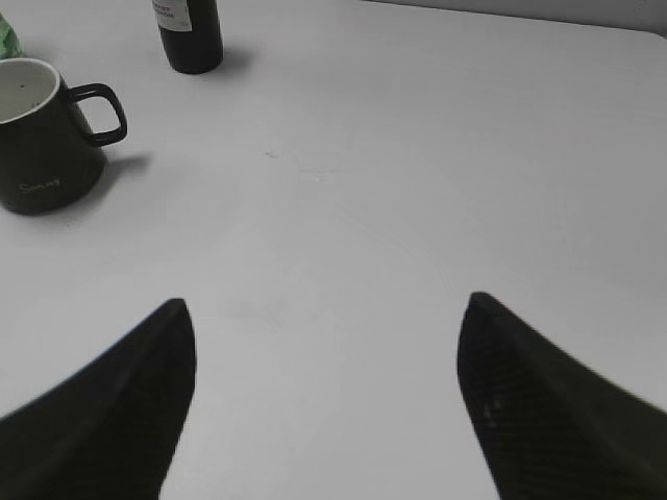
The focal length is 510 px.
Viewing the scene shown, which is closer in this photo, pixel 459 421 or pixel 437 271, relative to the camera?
pixel 459 421

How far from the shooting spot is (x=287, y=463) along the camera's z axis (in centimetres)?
29.5

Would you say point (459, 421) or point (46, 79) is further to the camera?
point (46, 79)

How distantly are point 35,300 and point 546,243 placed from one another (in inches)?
14.81

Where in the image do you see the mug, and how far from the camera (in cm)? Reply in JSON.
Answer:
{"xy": [44, 135], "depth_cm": 36.0}

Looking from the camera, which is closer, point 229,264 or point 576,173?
point 229,264

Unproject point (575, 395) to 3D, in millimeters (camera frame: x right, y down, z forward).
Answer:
(37, 25, 79)

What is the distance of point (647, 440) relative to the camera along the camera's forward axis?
67 millimetres

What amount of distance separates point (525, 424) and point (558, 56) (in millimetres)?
559

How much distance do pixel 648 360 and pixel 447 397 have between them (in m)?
0.138

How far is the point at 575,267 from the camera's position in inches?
15.15

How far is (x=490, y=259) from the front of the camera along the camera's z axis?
38.8cm

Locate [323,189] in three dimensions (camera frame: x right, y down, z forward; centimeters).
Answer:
(-1.0, -3.6, 43.0)

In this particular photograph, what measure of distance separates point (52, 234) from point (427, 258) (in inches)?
11.32

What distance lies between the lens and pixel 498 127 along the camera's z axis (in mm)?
485

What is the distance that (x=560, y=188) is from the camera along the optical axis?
436 millimetres

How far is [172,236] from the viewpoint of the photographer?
396 mm

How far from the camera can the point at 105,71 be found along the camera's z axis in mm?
530
